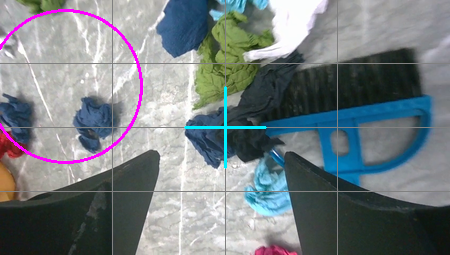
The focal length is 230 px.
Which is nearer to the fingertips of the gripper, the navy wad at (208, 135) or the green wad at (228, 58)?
Closer one's the navy wad.
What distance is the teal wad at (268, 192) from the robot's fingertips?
The fingertips are 5.2cm from the teal wad at (268, 192).
